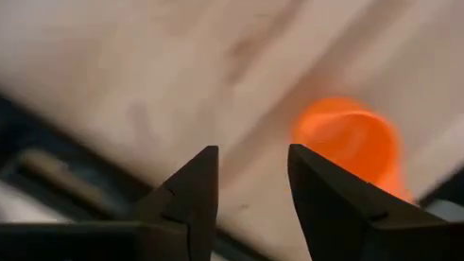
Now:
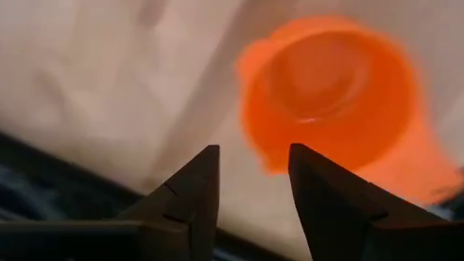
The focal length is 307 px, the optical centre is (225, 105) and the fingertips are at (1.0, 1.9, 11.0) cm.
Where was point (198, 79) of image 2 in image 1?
[253, 124]
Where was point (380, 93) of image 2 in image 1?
[373, 147]
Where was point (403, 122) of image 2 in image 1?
[386, 165]
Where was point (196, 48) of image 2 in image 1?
[257, 104]
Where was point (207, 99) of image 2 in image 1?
[256, 139]
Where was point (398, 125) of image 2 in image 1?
[383, 167]
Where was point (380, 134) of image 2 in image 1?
[371, 173]
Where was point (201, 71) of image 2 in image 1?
[256, 120]
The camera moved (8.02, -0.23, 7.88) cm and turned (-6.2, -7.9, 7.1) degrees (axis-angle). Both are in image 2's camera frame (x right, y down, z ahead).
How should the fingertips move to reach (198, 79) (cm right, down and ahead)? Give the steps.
Same point in image 1: (253, 124)
Lens distortion: small
Without the rotation = (253, 124) rotated by (6.2, 7.9, -7.1) degrees = (297, 84)
Disparity in x = 297 - 198 = 99 px
Pixels from centre = 297 - 225 = 72 px
Depth = (focal length * move right - pixels from centre * move ahead) / disparity = (307 * 8.02 - 72 * 7.88) / 99 = (2462.14 - 567.36) / 99 = 1894.78 / 99 = 19.1 cm
Right of the camera = (x - centre x) * depth / focal length = (198 - 225) * 19.1 / 307 = -1.7 cm
Down from the camera = (y - centre y) * depth / focal length = (79 - 105) * 19.1 / 307 = -1.6 cm
From the fingertips = (right, down, depth) - fingertips = (-1.7, -1.6, 19.1) - (1.0, 1.9, 11.0) = (-2.7, -3.5, 8.1) cm
If I closed now, would that point be between the fingertips? no
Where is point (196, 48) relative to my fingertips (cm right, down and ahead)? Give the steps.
Same point in image 1: (257, 104)
Lens distortion: small
Without the rotation = (257, 104) rotated by (6.2, 7.9, -7.1) degrees = (299, 63)
Disparity in x = 299 - 196 = 103 px
Pixels from centre = 299 - 225 = 74 px
Depth = (focal length * move right - pixels from centre * move ahead) / disparity = (307 * 8.02 - 74 * 7.88) / 103 = (2462.14 - 583.12) / 103 = 1879.02 / 103 = 18.2 cm
Right of the camera = (x - centre x) * depth / focal length = (196 - 225) * 18.2 / 307 = -1.7 cm
Down from the camera = (y - centre y) * depth / focal length = (48 - 105) * 18.2 / 307 = -3.4 cm
From the fingertips = (right, down, depth) - fingertips = (-1.7, -3.4, 18.2) - (1.0, 1.9, 11.0) = (-2.7, -5.3, 7.2) cm
If I closed now, would that point be between the fingertips? no
